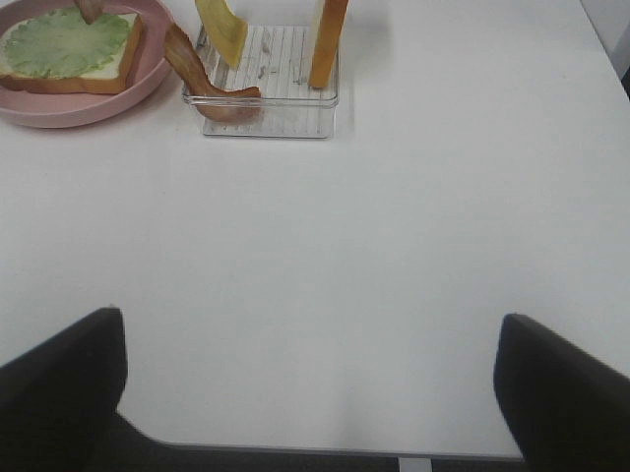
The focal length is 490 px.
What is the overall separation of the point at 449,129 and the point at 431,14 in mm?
177

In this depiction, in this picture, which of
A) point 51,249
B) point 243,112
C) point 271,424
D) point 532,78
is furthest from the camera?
point 532,78

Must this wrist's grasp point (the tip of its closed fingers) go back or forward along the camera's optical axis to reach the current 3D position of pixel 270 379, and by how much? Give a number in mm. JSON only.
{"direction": "forward", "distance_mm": 204}

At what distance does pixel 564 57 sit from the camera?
0.51m

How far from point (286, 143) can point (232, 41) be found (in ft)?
0.46

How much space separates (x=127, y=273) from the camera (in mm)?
370

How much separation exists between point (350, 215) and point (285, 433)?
6.68 inches

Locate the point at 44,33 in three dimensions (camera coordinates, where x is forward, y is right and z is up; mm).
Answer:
(488, -265, 182)

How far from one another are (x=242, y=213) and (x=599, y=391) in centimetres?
33.5

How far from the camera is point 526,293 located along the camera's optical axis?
0.36m

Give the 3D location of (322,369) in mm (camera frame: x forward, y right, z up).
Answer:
(328, 5, -100)

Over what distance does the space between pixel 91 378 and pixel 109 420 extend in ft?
0.06

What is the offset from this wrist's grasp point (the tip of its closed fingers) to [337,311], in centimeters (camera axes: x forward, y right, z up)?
(23.0, 1.5, -3.5)

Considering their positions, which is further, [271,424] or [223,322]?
[223,322]

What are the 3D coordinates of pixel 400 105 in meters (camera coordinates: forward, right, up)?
(0.470, 0.081, 0.108)

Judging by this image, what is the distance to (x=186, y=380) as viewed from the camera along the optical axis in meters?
0.33

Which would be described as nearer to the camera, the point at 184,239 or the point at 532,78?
the point at 184,239

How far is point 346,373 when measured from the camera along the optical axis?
1.070 feet

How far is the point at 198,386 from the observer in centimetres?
32.2

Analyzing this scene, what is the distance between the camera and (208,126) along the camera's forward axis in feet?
1.47

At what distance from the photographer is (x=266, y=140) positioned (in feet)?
1.46

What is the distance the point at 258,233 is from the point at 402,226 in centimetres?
11.4

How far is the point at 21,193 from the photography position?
41.4cm

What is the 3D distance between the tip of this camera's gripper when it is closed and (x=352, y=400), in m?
0.21

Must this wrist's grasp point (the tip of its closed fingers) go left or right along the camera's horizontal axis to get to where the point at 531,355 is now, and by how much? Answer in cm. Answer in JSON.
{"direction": "right", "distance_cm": 4.6}

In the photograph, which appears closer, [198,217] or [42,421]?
[42,421]

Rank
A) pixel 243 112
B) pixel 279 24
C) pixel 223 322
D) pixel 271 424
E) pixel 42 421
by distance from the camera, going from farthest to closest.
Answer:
pixel 279 24
pixel 243 112
pixel 223 322
pixel 271 424
pixel 42 421
